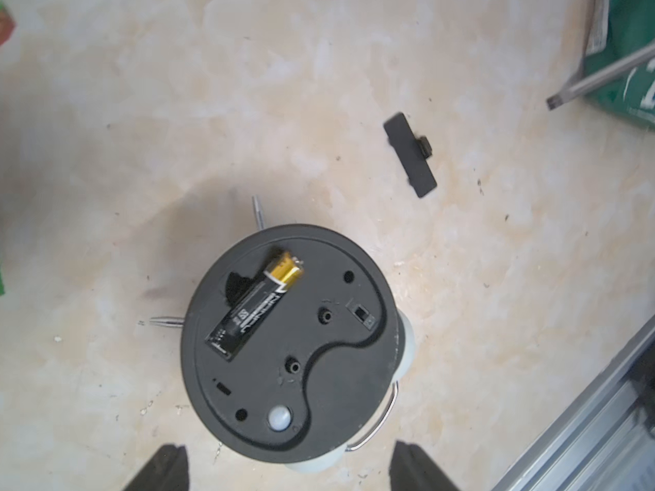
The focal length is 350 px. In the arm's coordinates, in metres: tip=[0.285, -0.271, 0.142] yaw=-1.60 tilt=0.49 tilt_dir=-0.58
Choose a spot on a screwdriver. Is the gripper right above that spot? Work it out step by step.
Screwdriver: at (651, 50)
Where the gripper would land: (236, 359)
Offset right in the image ≈ 0.302 m
Offset up in the image ≈ 0.180 m
Image right, in the arm's axes = (cos(yaw), sin(yaw)) = (cos(-1.60), sin(-1.60)) = (-0.029, -1.000)
Image up, in the arm's axes = (-sin(yaw), cos(yaw)) = (1.000, -0.029)
Move = offset right × image right + offset up × image up = 0.302 × (-0.029, -1.000) + 0.180 × (1.000, -0.029) = (0.171, -0.307) m
Goal = tip + move = (0.285, -0.271) + (0.171, -0.307) = (0.456, -0.578) m
Distance to move = √(0.171² + (-0.307)²) = 0.351 m
Lined up (within 0.02 m)? 0.351 ≥ 0.02, so no
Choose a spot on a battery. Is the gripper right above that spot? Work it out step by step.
Battery: at (251, 308)
Where the gripper would land: (236, 359)
Offset right in the image ≈ 0.007 m
Offset up in the image ≈ 0.023 m
Image right, in the arm's axes = (cos(yaw), sin(yaw)) = (cos(-1.60), sin(-1.60)) = (-0.029, -1.000)
Image up, in the arm's axes = (-sin(yaw), cos(yaw)) = (1.000, -0.029)
Move = offset right × image right + offset up × image up = 0.007 × (-0.029, -1.000) + 0.023 × (1.000, -0.029) = (0.023, -0.008) m
Goal = tip + move = (0.285, -0.271) + (0.023, -0.008) = (0.308, -0.279) m
Distance to move = √(0.023² + (-0.008)²) = 0.024 m
Lined up (within 0.02 m)? 0.024 ≥ 0.02, so no
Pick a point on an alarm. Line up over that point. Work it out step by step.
Alarm: at (309, 358)
Where the gripper would land: (236, 359)
Offset right in the image ≈ 0.038 m
Offset up in the image ≈ -0.003 m
Image right, in the arm's axes = (cos(yaw), sin(yaw)) = (cos(-1.60), sin(-1.60)) = (-0.029, -1.000)
Image up, in the arm's axes = (-sin(yaw), cos(yaw)) = (1.000, -0.029)
Move = offset right × image right + offset up × image up = 0.038 × (-0.029, -1.000) + (-0.003) × (1.000, -0.029) = (-0.004, -0.038) m
Goal = tip + move = (0.285, -0.271) + (-0.004, -0.038) = (0.281, -0.309) m
Distance to move = √((-0.004)² + (-0.038)²) = 0.038 m
Already lined up (within 0.02 m)? 0.038 ≥ 0.02, so no
